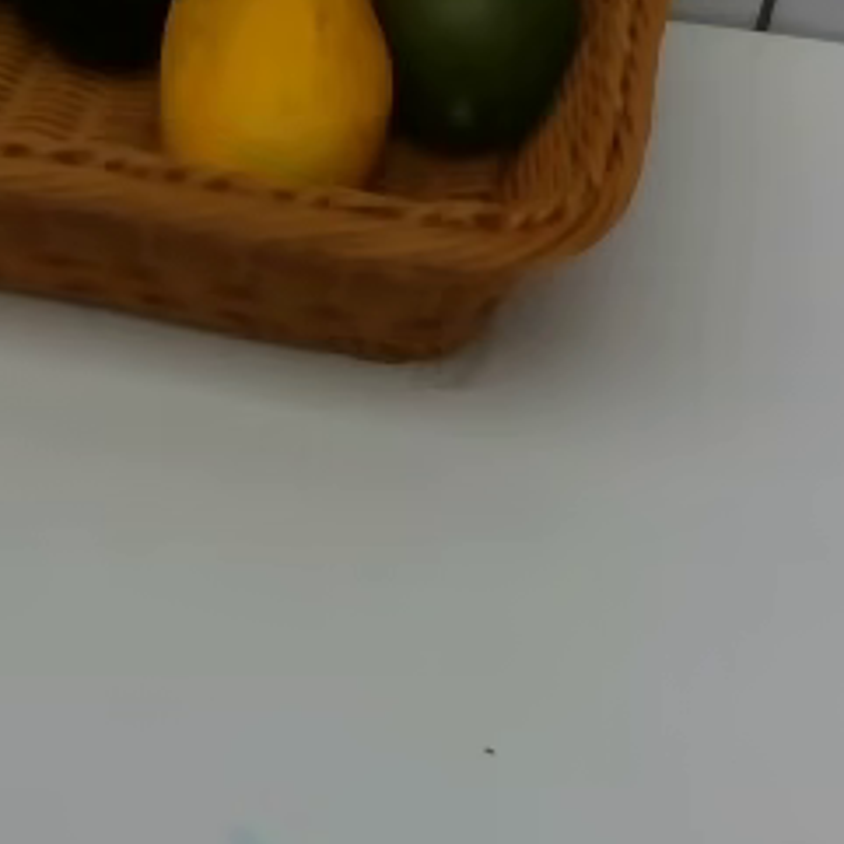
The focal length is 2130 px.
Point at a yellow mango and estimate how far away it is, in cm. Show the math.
Pixel: (271, 54)
Edges: (166, 35), (379, 35)
Apparent size = 379 - 166 = 213 px
Actual size ≈ 5.8 cm
Distance = focal length · actual size / apparent size = 2130 · 5.8 / 213 = 58.0 cm
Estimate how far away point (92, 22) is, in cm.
61.9
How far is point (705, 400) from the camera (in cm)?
56.8
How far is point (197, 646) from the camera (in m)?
0.506
